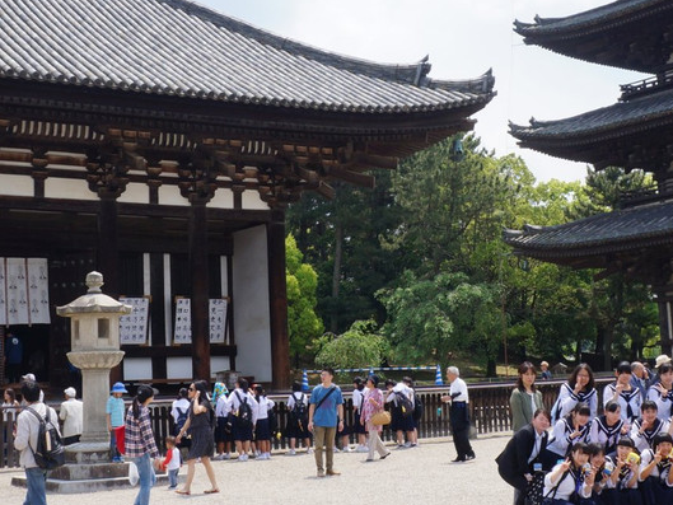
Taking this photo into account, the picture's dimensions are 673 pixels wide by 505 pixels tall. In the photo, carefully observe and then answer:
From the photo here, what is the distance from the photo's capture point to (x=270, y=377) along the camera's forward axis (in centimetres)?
2349

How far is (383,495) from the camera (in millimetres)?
14198

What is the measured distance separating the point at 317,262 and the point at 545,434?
49.2 m

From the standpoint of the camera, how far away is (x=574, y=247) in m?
29.2

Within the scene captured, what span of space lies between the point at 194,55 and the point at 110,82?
3861 millimetres

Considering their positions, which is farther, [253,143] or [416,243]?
[416,243]

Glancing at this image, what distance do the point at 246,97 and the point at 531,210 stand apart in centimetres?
3203

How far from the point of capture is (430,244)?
51686 mm

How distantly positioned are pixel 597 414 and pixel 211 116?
36.0ft

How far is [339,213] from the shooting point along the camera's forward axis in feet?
191

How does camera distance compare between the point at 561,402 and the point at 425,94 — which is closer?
the point at 561,402

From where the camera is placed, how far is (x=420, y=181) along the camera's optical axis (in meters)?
52.0

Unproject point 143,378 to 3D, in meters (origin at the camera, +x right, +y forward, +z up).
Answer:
(-3.88, 23.14, -2.52)

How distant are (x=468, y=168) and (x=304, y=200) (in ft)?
33.3

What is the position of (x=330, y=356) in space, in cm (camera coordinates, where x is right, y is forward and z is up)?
(-25, 4804, -438)

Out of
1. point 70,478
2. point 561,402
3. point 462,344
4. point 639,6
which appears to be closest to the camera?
point 561,402

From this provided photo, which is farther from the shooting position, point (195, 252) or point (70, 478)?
point (195, 252)

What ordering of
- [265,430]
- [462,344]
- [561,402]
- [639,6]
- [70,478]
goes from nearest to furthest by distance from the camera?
[561,402], [70,478], [265,430], [639,6], [462,344]

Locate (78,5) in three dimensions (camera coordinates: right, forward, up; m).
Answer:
(-5.54, 24.39, 5.30)

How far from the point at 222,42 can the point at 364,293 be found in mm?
33705

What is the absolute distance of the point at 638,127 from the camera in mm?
28494

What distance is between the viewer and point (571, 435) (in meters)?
11.3

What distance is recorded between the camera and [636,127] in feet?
93.5
